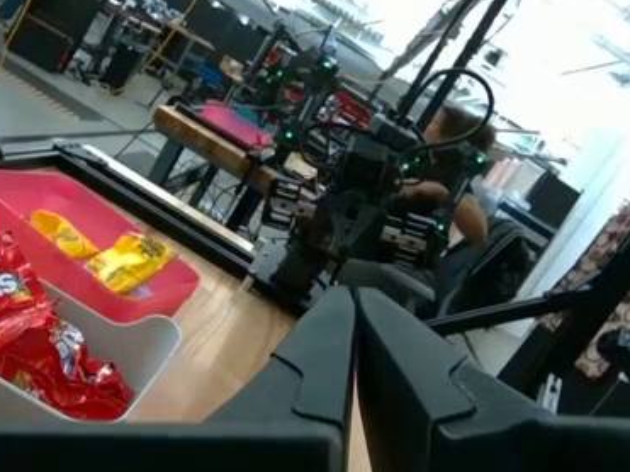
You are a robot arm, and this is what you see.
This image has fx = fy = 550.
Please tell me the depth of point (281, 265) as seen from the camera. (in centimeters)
76 centimeters.

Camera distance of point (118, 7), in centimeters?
481 centimeters.

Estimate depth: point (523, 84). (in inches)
186 inches.

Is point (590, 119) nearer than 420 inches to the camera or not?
Yes.

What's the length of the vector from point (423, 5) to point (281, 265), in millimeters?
4589 millimeters.

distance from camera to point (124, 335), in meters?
0.38 meters.

